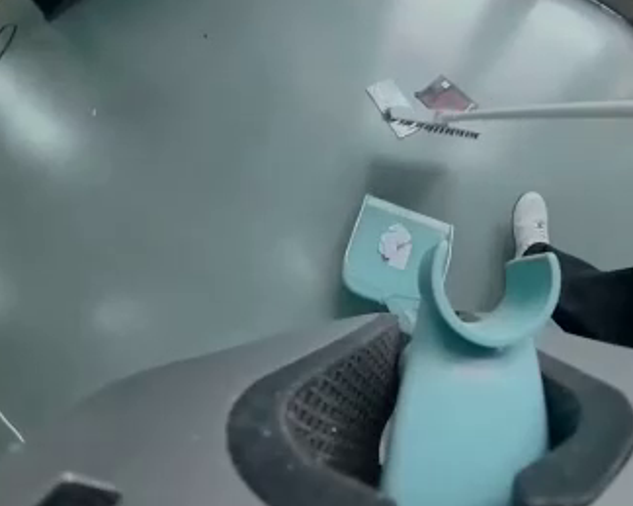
The depth of pixel x=333, y=170 is 0.832m.
The distance between the lens and pixel x=514, y=47 is 0.789m.
Pixel x=594, y=96 has a depth from the camera of 0.726m.
Pixel x=323, y=42 sits 0.879m from the camera.
The camera is separated from pixel x=590, y=127 by 0.724m.
